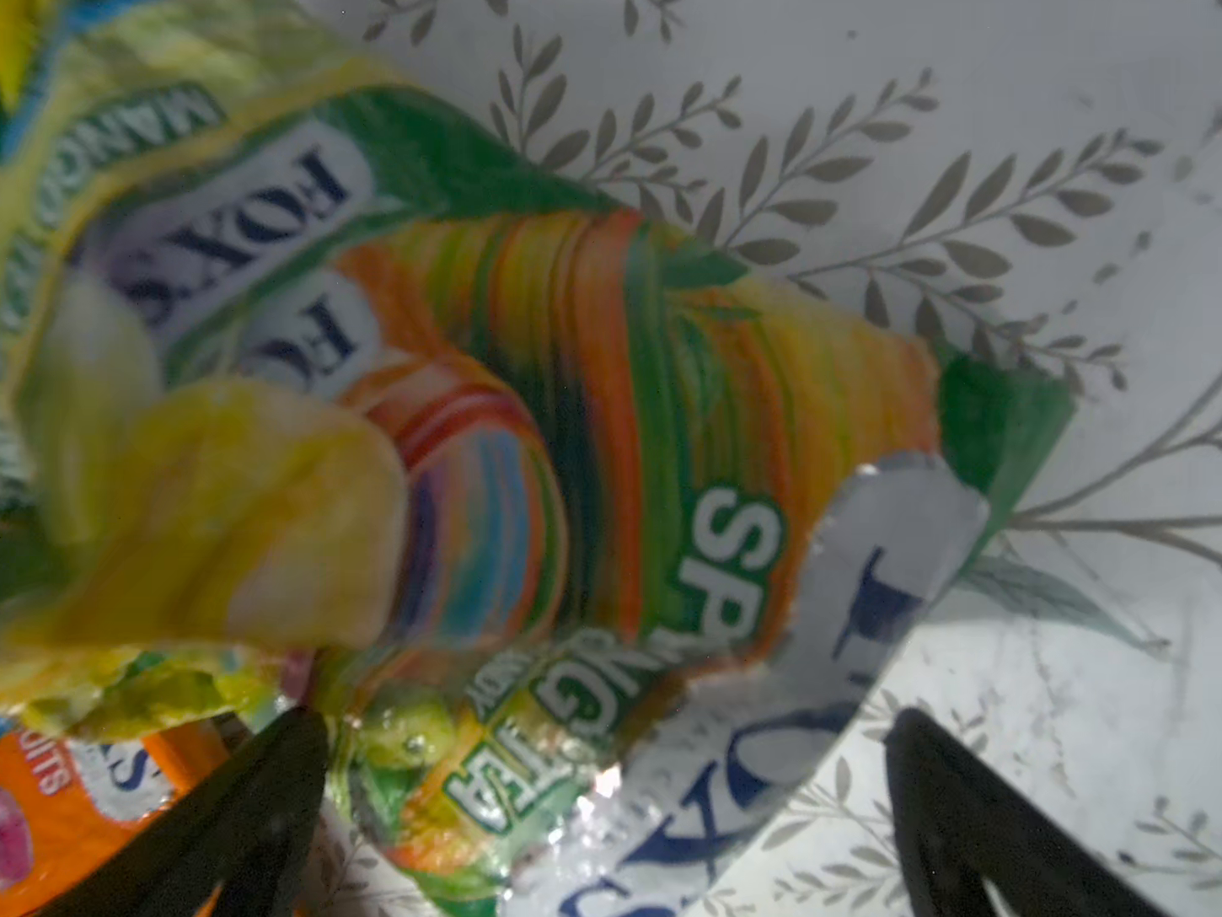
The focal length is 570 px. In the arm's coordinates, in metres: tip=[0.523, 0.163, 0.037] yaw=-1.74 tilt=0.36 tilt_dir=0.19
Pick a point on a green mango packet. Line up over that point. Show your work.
Green mango packet: pixel (135, 141)
Where the gripper would land: (615, 742)
Gap right in the picture ≈ -0.054 m
Gap up in the picture ≈ 0.083 m
Picture right, in the arm's axes = (cos(yaw), sin(yaw)) = (cos(-1.74), sin(-1.74)) = (-0.168, -0.986)
Picture up, in the arm's axes = (-sin(yaw), cos(yaw)) = (0.986, -0.168)
Move = gap right × picture right + gap up × picture up = -0.054 × (-0.168, -0.986) + 0.083 × (0.986, -0.168) = (0.091, 0.039) m
New position = tip + move = (0.523, 0.163) + (0.091, 0.039) = (0.614, 0.202) m
Distance to move = √(0.091² + 0.039²) = 0.099 m
Already lined up (within 0.02 m)? 0.099 ≥ 0.02, so no
